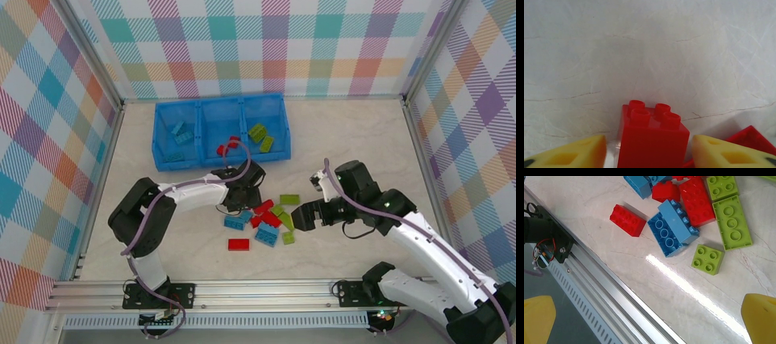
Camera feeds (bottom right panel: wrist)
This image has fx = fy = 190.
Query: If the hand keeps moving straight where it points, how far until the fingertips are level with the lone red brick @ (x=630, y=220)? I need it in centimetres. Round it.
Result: 23
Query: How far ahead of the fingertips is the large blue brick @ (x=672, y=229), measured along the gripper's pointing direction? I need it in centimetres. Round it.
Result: 16
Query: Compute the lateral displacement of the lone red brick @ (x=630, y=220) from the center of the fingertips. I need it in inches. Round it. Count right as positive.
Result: -1
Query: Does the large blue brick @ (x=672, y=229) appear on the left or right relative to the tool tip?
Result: right
